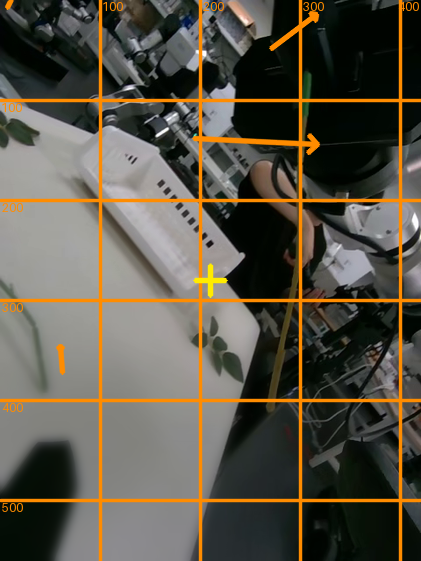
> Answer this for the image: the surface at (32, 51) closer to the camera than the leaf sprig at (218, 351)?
no
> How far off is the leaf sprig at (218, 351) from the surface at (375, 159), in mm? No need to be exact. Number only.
509
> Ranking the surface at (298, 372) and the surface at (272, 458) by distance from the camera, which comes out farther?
surface at (272, 458)
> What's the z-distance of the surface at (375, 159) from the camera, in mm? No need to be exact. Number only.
224
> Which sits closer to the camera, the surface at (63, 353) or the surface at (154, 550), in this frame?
surface at (154, 550)
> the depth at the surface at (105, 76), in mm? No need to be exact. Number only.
5465
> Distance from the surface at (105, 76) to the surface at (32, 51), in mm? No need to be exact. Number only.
2628
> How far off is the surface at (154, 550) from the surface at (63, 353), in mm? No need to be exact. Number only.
208
